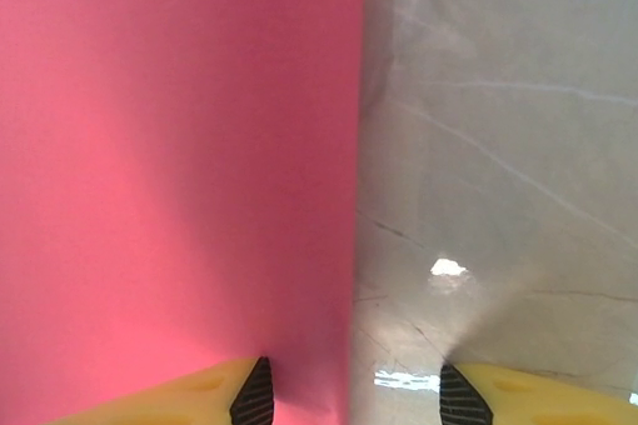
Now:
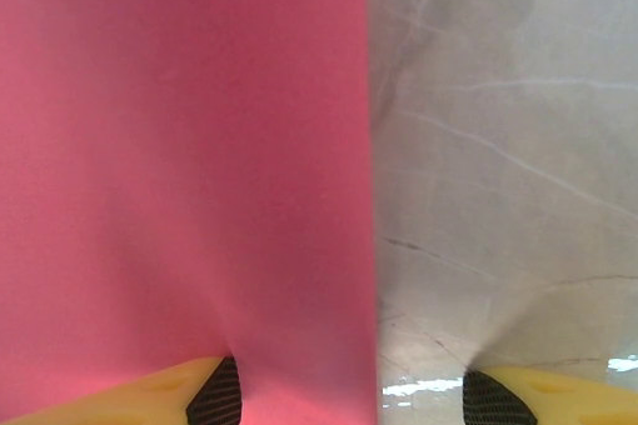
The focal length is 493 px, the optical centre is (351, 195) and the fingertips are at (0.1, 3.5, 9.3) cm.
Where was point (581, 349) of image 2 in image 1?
[558, 362]
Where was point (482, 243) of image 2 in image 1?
[464, 239]
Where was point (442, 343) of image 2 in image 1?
[422, 331]
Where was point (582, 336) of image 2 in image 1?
[560, 350]
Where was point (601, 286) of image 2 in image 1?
[582, 302]
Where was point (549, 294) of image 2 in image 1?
[529, 301]
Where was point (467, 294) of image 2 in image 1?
[448, 287]
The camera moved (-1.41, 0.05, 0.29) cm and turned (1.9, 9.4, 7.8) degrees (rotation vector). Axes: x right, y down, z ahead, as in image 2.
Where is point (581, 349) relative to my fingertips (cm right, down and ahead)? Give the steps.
Match in image 1: (558, 362)
Lens distortion: small
Corrected for the turn = (558, 362) rotated by (-1.9, -9.4, -7.8) degrees = (490, 347)
Disparity in x = 490 - 581 = -91 px
Pixels from centre = 490 - 351 = 139 px
Depth = (focal length * move right - pixels from centre * move ahead) / disparity = (493 * (-1.41) - 139 * 0.29) / (-91) = (-695.13 - 40.31) / (-91) = -735.44 / (-91) = 8.1 cm
Right of the camera = (x - centre x) * depth / focal length = (581 - 351) * 8.1 / 493 = 3.8 cm
Down from the camera = (y - centre y) * depth / focal length = (349 - 195) * 8.1 / 493 = 2.5 cm
From the fingertips = (right, down, depth) - fingertips = (3.8, 2.5, 8.1) - (0.1, 3.5, 9.3) = (3.7, -1.0, -1.2) cm
Between the fingers? maybe
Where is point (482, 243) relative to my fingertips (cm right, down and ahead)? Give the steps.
Match in image 1: (464, 239)
Lens distortion: small
Corrected for the turn = (464, 239) rotated by (-1.9, -9.4, -7.8) degrees = (388, 244)
Disparity in x = 388 - 482 = -94 px
Pixels from centre = 388 - 351 = 37 px
Depth = (focal length * move right - pixels from centre * move ahead) / disparity = (493 * (-1.41) - 37 * 0.29) / (-94) = (-695.13 - 10.73) / (-94) = -705.86 / (-94) = 7.5 cm
Right of the camera = (x - centre x) * depth / focal length = (482 - 351) * 7.5 / 493 = 2.0 cm
Down from the camera = (y - centre y) * depth / focal length = (243 - 195) * 7.5 / 493 = 0.7 cm
From the fingertips = (right, down, depth) - fingertips = (2.0, 0.7, 7.5) - (0.1, 3.5, 9.3) = (1.9, -2.8, -1.8) cm
Between the fingers? no
